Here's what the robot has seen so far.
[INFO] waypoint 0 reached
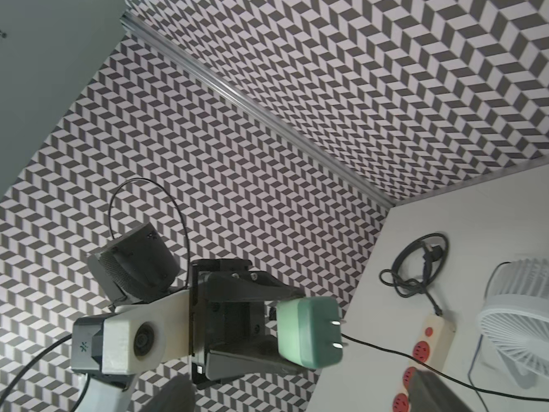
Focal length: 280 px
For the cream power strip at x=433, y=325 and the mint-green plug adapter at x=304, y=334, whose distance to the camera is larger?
The cream power strip.
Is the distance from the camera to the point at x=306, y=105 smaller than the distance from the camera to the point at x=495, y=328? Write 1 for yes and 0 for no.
0
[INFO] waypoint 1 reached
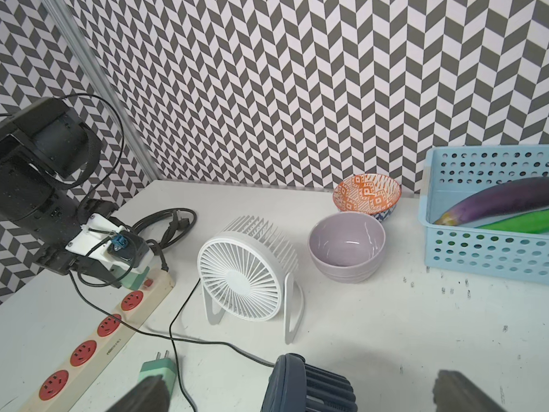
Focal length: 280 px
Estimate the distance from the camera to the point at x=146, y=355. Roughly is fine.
40 centimeters.
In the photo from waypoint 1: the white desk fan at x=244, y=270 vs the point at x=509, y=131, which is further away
The point at x=509, y=131.
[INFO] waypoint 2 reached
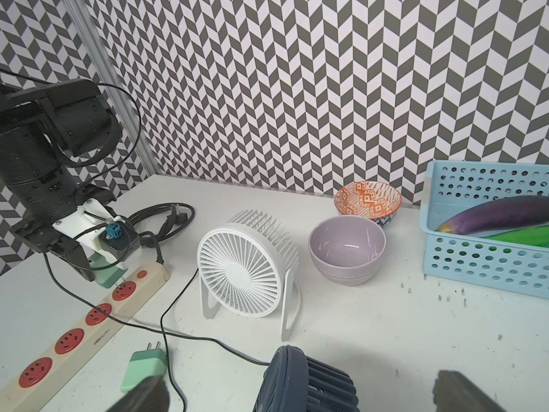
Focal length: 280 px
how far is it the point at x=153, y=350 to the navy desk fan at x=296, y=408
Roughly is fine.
26 centimeters.
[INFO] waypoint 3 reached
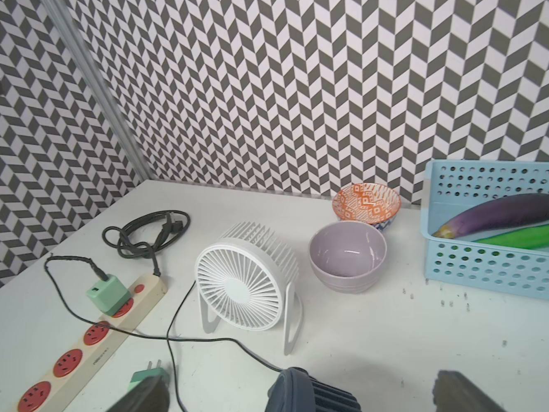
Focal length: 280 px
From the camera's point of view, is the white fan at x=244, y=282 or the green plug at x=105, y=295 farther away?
The green plug.
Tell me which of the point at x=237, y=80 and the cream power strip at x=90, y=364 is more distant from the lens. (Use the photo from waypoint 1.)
The point at x=237, y=80.
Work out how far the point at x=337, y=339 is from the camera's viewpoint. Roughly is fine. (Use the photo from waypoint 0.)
18 centimeters.
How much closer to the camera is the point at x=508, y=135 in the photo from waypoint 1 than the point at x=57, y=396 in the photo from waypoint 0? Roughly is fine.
21 centimeters.
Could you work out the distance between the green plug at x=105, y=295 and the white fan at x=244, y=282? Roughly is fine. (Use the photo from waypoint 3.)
23 centimeters.
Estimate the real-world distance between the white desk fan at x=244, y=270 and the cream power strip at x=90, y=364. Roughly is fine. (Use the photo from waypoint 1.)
27 centimeters.
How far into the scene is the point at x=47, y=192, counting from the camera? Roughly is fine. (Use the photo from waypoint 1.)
32 centimeters.
